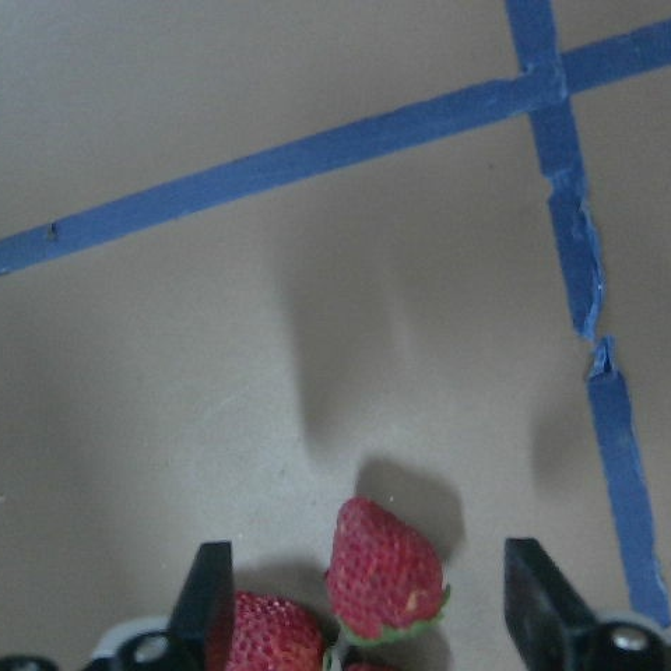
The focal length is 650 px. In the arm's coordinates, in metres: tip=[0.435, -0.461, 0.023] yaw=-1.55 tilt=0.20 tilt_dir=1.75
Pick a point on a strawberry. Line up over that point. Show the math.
Strawberry: at (386, 573)
Going straight down, the gripper lands at: (369, 563)
Gap right in the image ~ 0.004 m
Gap up in the image ~ -0.003 m
Image right, in the arm's axes = (cos(yaw), sin(yaw)) = (cos(-1.55), sin(-1.55)) = (0.021, -1.000)
Image up, in the arm's axes = (-sin(yaw), cos(yaw)) = (1.000, 0.021)
Move = gap right * image right + gap up * image up = 0.004 * (0.021, -1.000) + (-0.003) * (1.000, 0.021) = (-0.003, -0.004) m
New position = tip + move = (0.435, -0.461) + (-0.003, -0.004) = (0.432, -0.465) m
Length of the move = sqrt((-0.003)**2 + (-0.004)**2) = 0.005 m
Lined up already (within 0.02 m)? 0.005 < 0.02, so yes
